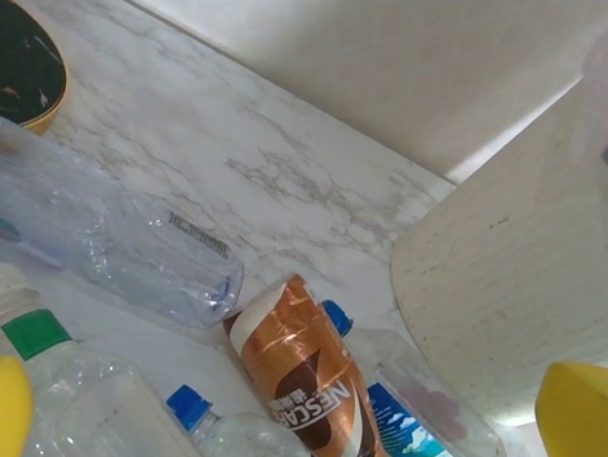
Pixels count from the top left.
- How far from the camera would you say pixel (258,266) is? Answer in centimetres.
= 38.0
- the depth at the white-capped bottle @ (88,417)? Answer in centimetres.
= 18.7
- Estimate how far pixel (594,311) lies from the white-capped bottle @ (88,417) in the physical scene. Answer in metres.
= 0.332
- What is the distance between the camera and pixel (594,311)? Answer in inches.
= 14.1
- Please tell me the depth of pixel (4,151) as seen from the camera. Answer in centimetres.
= 23.4
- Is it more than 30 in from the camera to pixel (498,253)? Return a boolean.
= false
